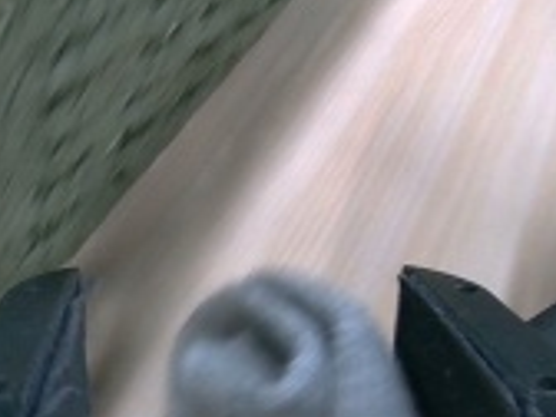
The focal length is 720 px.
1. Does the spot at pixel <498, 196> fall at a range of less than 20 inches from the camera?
Yes
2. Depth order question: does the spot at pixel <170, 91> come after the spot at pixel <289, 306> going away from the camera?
Yes
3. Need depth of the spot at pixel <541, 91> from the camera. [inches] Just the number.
10.1
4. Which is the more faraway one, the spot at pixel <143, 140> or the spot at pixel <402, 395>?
spot at pixel <143, 140>
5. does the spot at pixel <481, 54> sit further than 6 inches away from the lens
Yes
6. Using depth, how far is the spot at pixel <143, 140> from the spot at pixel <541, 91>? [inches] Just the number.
6.2
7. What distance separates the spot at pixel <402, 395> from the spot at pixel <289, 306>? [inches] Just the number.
0.7
